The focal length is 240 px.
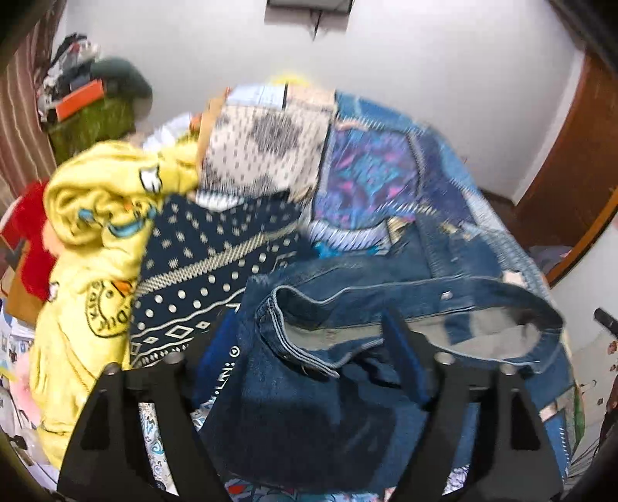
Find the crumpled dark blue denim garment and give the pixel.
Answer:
(309, 404)

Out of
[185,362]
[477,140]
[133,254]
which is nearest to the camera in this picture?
[185,362]

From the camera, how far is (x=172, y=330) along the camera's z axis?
194mm

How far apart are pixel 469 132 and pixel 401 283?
1.608m

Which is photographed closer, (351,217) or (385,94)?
(351,217)

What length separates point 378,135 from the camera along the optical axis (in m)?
0.475

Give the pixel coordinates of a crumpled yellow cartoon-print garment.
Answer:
[97,215]

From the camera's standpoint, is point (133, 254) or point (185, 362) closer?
point (185, 362)

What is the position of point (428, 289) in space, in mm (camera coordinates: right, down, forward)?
(135, 47, 244)

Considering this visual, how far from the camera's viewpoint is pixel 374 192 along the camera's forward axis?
39.6 centimetres

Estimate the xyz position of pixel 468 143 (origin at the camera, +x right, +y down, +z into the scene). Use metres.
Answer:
(1.118, -0.742, 1.275)

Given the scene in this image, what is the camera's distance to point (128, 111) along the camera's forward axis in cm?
92.9

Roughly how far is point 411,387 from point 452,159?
0.723 m

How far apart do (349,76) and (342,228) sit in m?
1.120

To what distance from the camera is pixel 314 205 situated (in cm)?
38.3

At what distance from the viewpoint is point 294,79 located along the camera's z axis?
102.9cm

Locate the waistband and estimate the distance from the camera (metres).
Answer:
[385, 301], 0.235 metres

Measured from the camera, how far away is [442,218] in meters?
0.403

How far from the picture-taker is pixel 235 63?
92.3cm

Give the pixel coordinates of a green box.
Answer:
(93,123)

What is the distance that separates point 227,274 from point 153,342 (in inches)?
4.50
